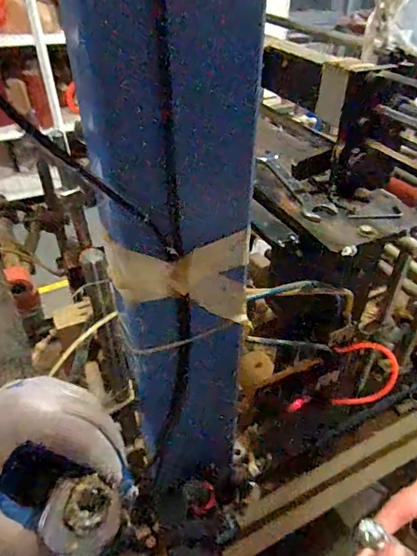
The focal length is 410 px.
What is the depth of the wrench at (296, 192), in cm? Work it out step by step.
Edges: (262, 155), (333, 215)
Real size across the line of sight ≈ 13.1 cm
Size in the image = √((333 - 262)² + (215 - 155)²) = 93 px
Distance from the camera = focal length × real size / size in the image = 410 × 13.1 / 93 = 57.8 cm
